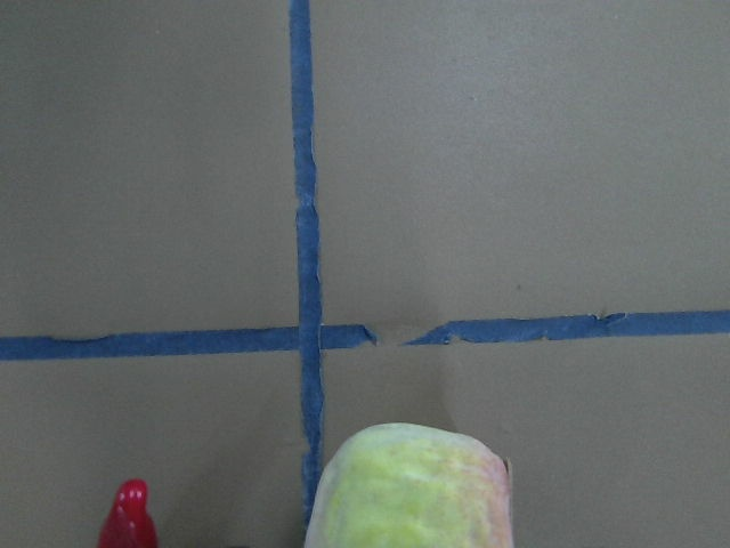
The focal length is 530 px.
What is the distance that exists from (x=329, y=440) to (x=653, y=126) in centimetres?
20.5

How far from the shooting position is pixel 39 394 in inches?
8.73

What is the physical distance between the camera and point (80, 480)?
0.712 feet

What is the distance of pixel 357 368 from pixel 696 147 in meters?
0.19

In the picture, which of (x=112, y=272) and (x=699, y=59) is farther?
(x=699, y=59)

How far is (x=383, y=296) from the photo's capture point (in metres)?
0.23

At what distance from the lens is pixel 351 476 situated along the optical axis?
16.4 cm

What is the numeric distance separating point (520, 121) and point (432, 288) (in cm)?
8.9

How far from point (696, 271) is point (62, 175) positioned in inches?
11.33

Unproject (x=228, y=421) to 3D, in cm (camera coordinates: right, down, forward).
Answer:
(-5.8, 6.3, 22.2)

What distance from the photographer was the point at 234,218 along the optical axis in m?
0.23

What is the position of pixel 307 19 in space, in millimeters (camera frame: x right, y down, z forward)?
(-28, -120, 250)

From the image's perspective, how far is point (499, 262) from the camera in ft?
0.77

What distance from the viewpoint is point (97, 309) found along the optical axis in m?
0.23

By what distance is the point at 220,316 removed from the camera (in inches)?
8.99

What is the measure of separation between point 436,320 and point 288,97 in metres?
0.12

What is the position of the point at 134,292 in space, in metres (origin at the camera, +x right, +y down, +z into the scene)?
(-0.101, 0.009, 0.229)

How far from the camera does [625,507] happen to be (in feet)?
0.72

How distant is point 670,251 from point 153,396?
0.23 m

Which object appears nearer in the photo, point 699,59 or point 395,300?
point 395,300
